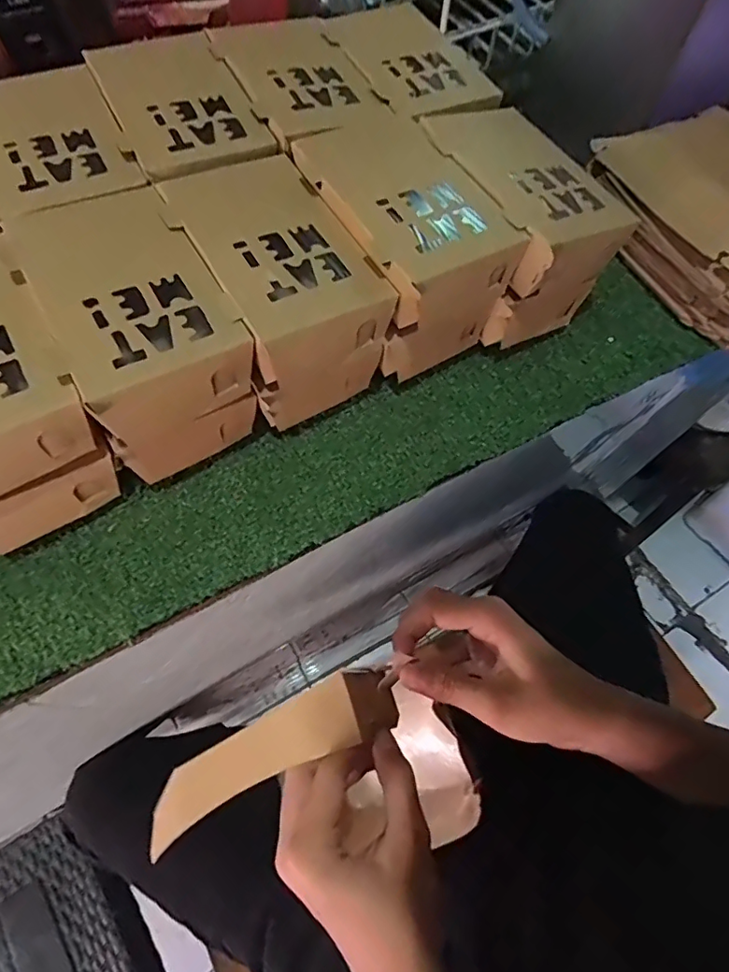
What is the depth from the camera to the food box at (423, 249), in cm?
38.6
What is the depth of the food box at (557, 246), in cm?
40.6
